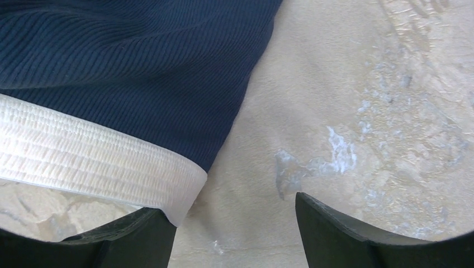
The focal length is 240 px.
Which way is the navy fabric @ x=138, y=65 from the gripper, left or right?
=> left
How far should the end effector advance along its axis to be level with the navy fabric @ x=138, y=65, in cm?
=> 2.4 centimetres
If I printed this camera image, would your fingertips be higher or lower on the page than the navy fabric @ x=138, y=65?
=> lower
